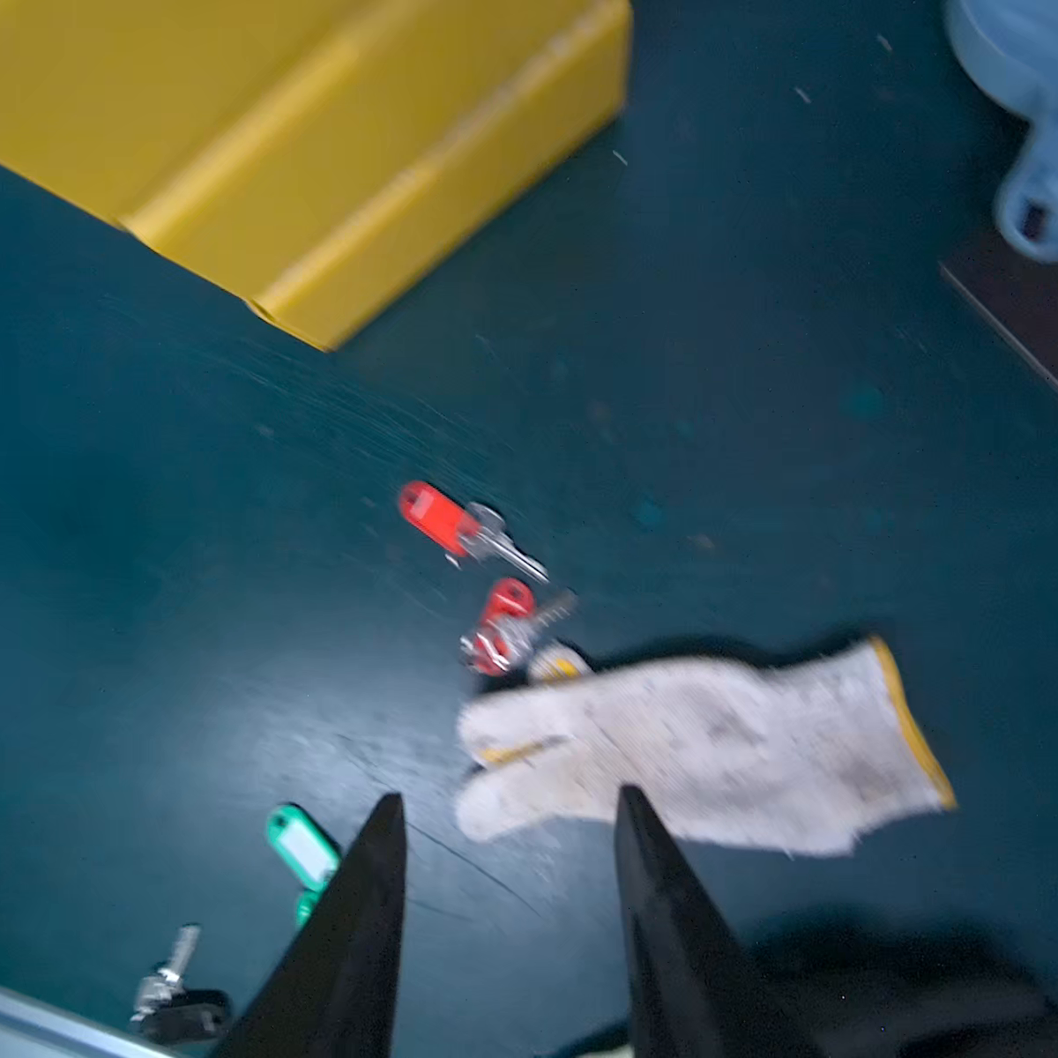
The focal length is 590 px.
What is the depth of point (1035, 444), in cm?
28.1
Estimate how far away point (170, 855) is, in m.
0.348
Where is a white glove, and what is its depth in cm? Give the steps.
Position in the image: (704, 741)
Endpoints: (468, 755), (928, 743)
Size in the image = √((928 − 468)² + (755 − 743)²) = 460 px
Physical size ≈ 22.0 cm
Distance = focal length × physical size / size in the image = 590 × 22.0 / 460 = 28.2 cm
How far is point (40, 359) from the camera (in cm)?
37.2
